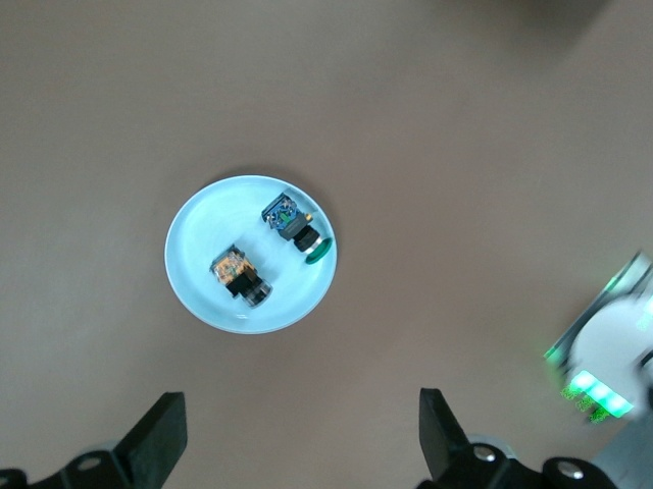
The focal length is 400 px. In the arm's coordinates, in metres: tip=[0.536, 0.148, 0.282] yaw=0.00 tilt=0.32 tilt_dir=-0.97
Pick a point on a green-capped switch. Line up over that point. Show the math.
Green-capped switch: pixel (297, 230)
Going straight down, the gripper lands at: (271, 222)
Offset right in the picture ≈ 0.026 m
Offset up in the picture ≈ -0.010 m
Picture right, in the arm's axes = (cos(yaw), sin(yaw)) = (cos(0.00), sin(0.00)) = (1.000, 0.000)
Picture up, in the arm's axes = (-sin(yaw), cos(yaw)) = (0.000, 1.000)
Move = offset right × picture right + offset up × picture up = 0.026 × (1.000, 0.000) + (-0.010) × (0.000, 1.000) = (0.026, -0.010) m
New position = tip + move = (0.536, 0.148) + (0.026, -0.010) = (0.562, 0.138) m
Distance to move = √(0.026² + (-0.010)²) = 0.028 m
Lined up before moving (within 0.02 m)? 0.028 ≥ 0.02, so no
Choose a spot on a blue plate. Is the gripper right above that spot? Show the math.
Blue plate: pixel (195, 256)
Going straight down, the gripper lands at: (271, 222)
Offset right in the picture ≈ -0.087 m
Offset up in the picture ≈ -0.040 m
Picture right, in the arm's axes = (cos(yaw), sin(yaw)) = (cos(0.00), sin(0.00)) = (1.000, 0.000)
Picture up, in the arm's axes = (-sin(yaw), cos(yaw)) = (0.000, 1.000)
Move = offset right × picture right + offset up × picture up = -0.087 × (1.000, 0.000) + (-0.040) × (0.000, 1.000) = (-0.087, -0.040) m
New position = tip + move = (0.536, 0.148) + (-0.087, -0.040) = (0.449, 0.108) m
Distance to move = √((-0.087)² + (-0.040)²) = 0.096 m
Lined up (within 0.02 m)? 0.096 ≥ 0.02, so no
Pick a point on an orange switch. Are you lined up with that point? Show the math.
Orange switch: pixel (242, 278)
Going straight down, the gripper lands at: (271, 222)
Offset right in the picture ≈ -0.036 m
Offset up in the picture ≈ -0.059 m
Picture right, in the arm's axes = (cos(yaw), sin(yaw)) = (cos(0.00), sin(0.00)) = (1.000, 0.000)
Picture up, in the arm's axes = (-sin(yaw), cos(yaw)) = (0.000, 1.000)
Move = offset right × picture right + offset up × picture up = -0.036 × (1.000, 0.000) + (-0.059) × (0.000, 1.000) = (-0.036, -0.059) m
New position = tip + move = (0.536, 0.148) + (-0.036, -0.059) = (0.500, 0.089) m
Distance to move = √((-0.036)² + (-0.059)²) = 0.069 m
Lined up (within 0.02 m)? 0.069 ≥ 0.02, so no
